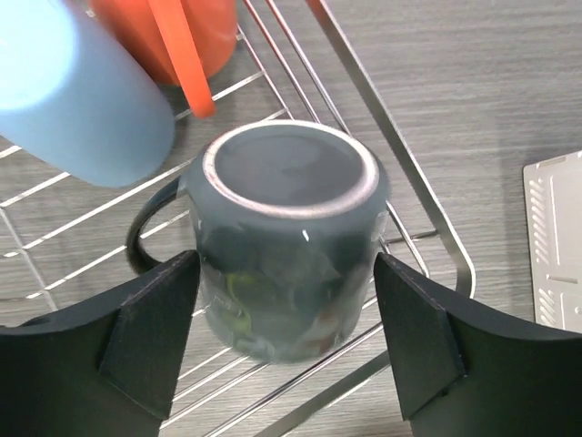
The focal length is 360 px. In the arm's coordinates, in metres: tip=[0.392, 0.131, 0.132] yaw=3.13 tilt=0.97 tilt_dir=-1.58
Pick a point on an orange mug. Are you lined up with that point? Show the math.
Orange mug: pixel (183, 40)
Where the gripper would land, going straight down: (285, 261)
Gap right in the image ≈ -0.044 m
Gap up in the image ≈ 0.092 m
Image right, in the arm's axes = (cos(yaw), sin(yaw)) = (cos(3.13), sin(3.13)) = (-1.000, 0.012)
Image up, in the arm's axes = (-sin(yaw), cos(yaw)) = (-0.012, -1.000)
Move = gap right · image right + gap up · image up = -0.044 · (-1.000, 0.012) + 0.092 · (-0.012, -1.000) = (0.043, -0.093) m
New position = tip + move = (0.392, 0.131) + (0.043, -0.093) = (0.435, 0.038) m
Distance to move = √(0.043² + (-0.093)²) = 0.102 m
Lined up (within 0.02 m)? 0.102 ≥ 0.02, so no
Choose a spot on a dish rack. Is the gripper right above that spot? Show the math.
Dish rack: pixel (340, 389)
Where the gripper would land, going straight down: (285, 261)
Gap right in the image ≈ 0.038 m
Gap up in the image ≈ -0.096 m
Image right, in the arm's axes = (cos(yaw), sin(yaw)) = (cos(3.13), sin(3.13)) = (-1.000, 0.012)
Image up, in the arm's axes = (-sin(yaw), cos(yaw)) = (-0.012, -1.000)
Move = gap right · image right + gap up · image up = 0.038 · (-1.000, 0.012) + (-0.096) · (-0.012, -1.000) = (-0.037, 0.096) m
New position = tip + move = (0.392, 0.131) + (-0.037, 0.096) = (0.355, 0.227) m
Distance to move = √((-0.037)² + 0.096²) = 0.103 m
Lined up (within 0.02 m)? 0.103 ≥ 0.02, so no
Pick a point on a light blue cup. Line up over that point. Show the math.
Light blue cup: pixel (57, 111)
Where the gripper would land, going straight down: (285, 261)
Gap right in the image ≈ -0.086 m
Gap up in the image ≈ 0.055 m
Image right, in the arm's axes = (cos(yaw), sin(yaw)) = (cos(3.13), sin(3.13)) = (-1.000, 0.012)
Image up, in the arm's axes = (-sin(yaw), cos(yaw)) = (-0.012, -1.000)
Move = gap right · image right + gap up · image up = -0.086 · (-1.000, 0.012) + 0.055 · (-0.012, -1.000) = (0.085, -0.056) m
New position = tip + move = (0.392, 0.131) + (0.085, -0.056) = (0.477, 0.075) m
Distance to move = √(0.085² + (-0.056)²) = 0.102 m
Lined up to begin with (within 0.02 m)? 0.102 ≥ 0.02, so no
